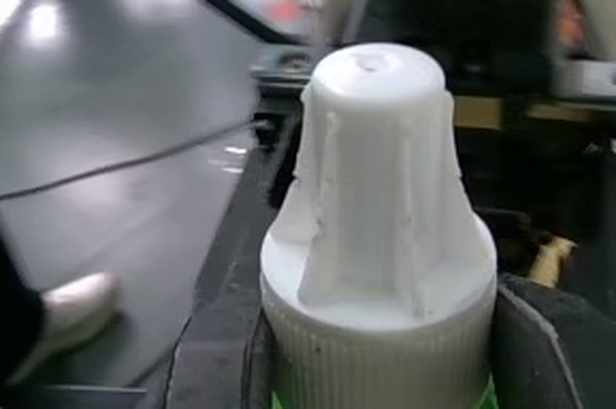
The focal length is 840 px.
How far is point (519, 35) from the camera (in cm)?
13.9
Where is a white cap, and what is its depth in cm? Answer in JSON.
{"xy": [378, 252], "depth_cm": 8.4}
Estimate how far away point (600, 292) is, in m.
0.131
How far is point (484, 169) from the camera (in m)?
0.149
